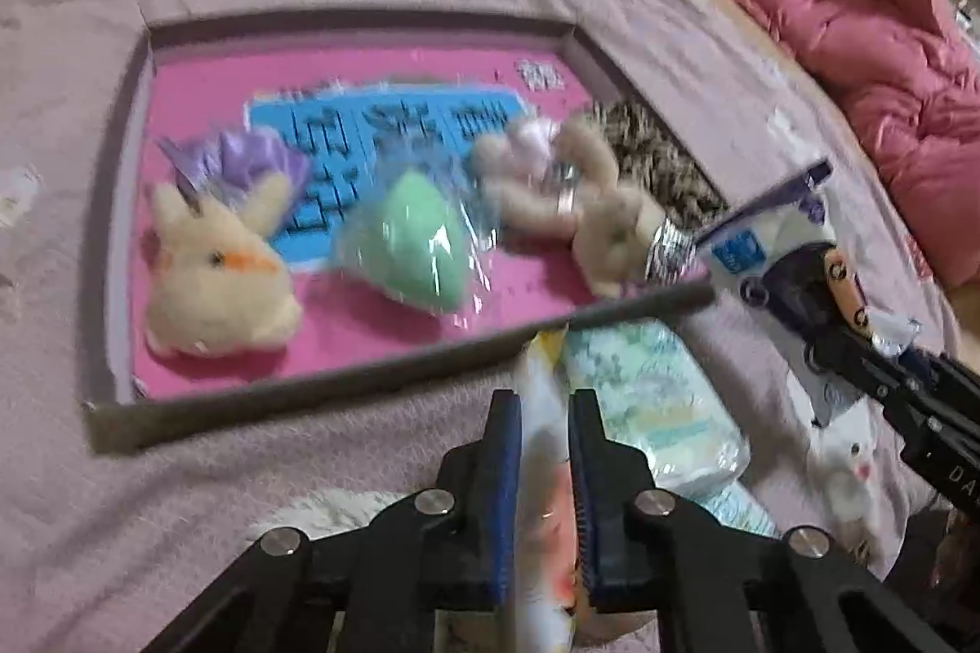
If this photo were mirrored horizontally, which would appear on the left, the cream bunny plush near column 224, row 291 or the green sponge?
the green sponge
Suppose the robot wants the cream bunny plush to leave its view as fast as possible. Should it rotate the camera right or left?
right
